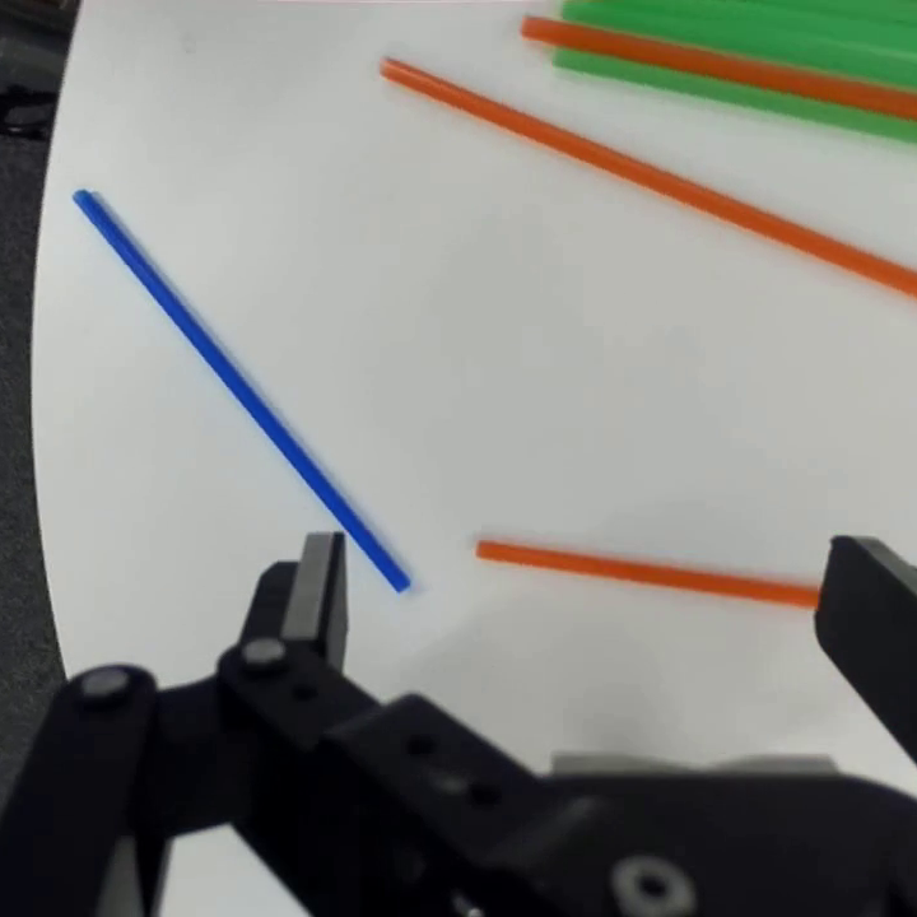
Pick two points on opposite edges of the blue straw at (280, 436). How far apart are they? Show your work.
Actual size ≈ 24.9 cm
Opposite edges: (79, 191), (405, 589)
Apparent size = √((405 - 79)² + (589 - 191)²) = 514 px
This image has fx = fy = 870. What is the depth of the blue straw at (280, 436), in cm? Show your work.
Distance = focal length × actual size / apparent size = 870 × 24.9 / 514 = 42.1 cm
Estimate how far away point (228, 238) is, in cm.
40.3
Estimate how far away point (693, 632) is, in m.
0.361
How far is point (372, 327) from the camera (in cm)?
38.7
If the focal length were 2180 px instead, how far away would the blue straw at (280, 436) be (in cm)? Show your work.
Distance = focal length × actual size / apparent size = 2180 × 24.9 / 514 = 105.6 cm
